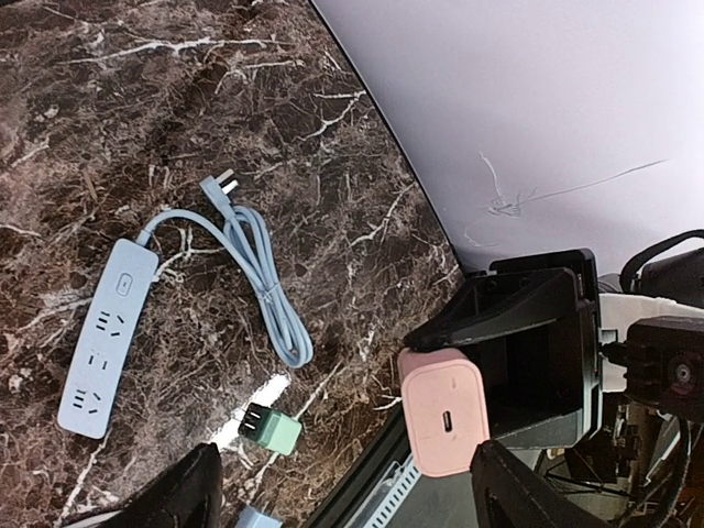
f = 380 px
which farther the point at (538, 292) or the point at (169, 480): The point at (538, 292)
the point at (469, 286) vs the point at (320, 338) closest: The point at (469, 286)
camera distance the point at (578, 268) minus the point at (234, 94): -25.4 centimetres
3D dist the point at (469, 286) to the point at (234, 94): 37.6 centimetres
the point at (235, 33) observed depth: 43.1 centimetres
